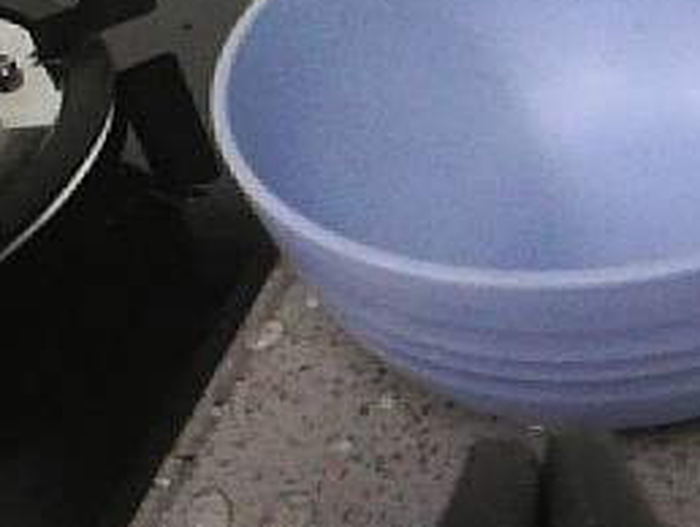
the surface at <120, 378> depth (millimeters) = 311
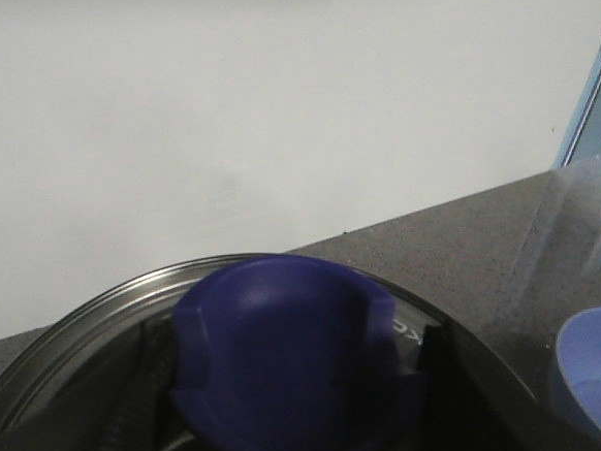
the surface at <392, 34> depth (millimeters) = 431
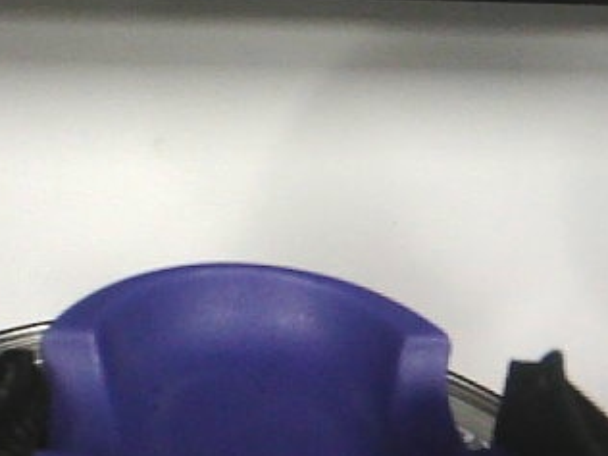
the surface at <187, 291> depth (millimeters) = 149
